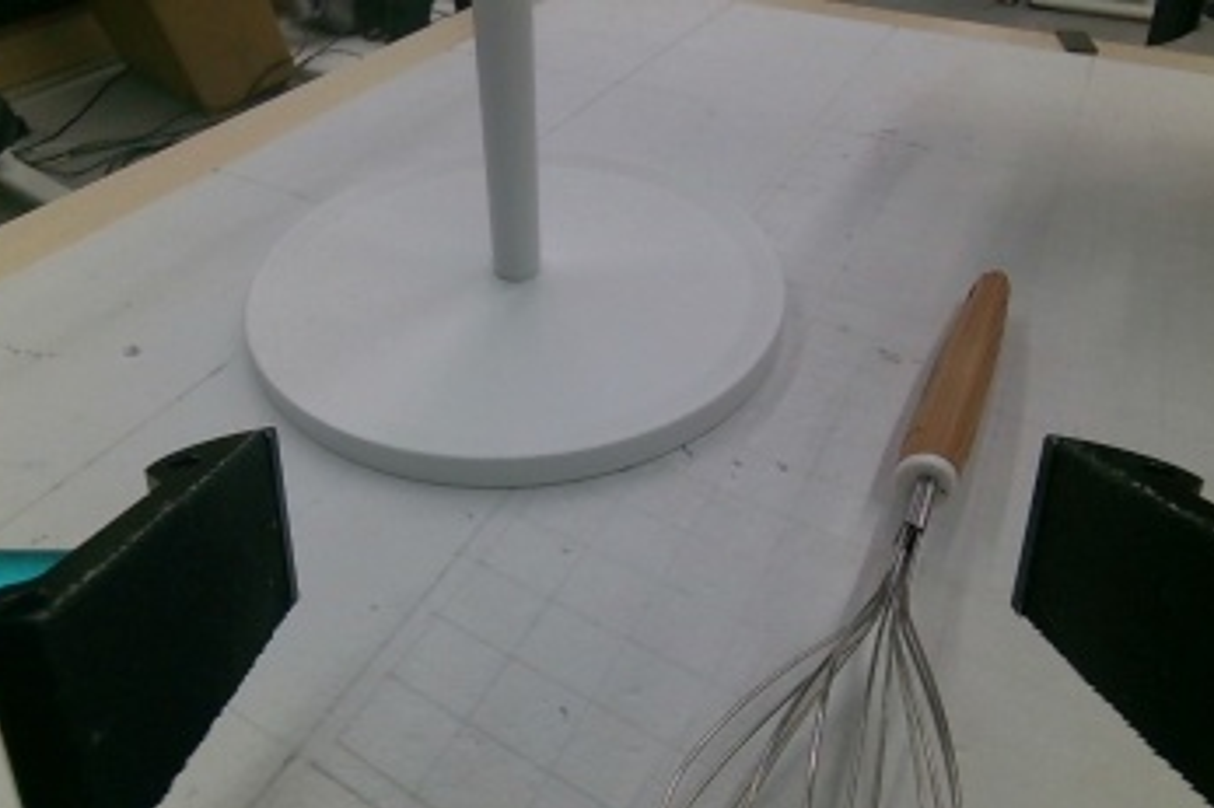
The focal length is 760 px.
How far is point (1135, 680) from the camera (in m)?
0.077
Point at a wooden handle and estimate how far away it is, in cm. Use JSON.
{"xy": [956, 393], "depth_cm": 23.1}
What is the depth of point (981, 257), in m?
0.325
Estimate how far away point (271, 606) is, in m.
0.090
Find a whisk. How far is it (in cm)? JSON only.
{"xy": [900, 690], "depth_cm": 18.6}
